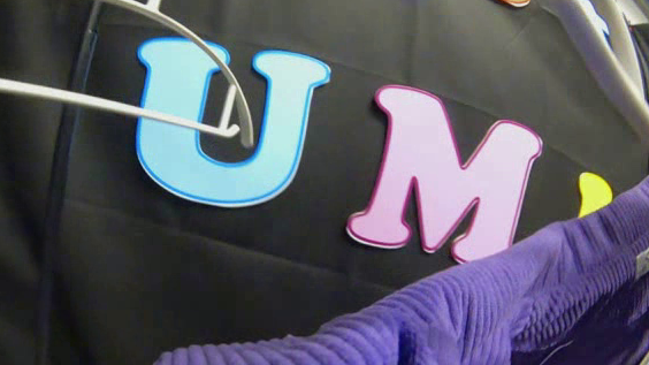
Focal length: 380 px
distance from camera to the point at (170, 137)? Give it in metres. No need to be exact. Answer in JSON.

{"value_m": 0.58}

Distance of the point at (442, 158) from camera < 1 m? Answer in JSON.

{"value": true}

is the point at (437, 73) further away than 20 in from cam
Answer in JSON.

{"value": true}

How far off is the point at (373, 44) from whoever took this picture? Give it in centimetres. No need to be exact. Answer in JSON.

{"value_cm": 62}

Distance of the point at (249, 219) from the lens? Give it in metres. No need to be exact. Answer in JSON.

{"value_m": 0.61}

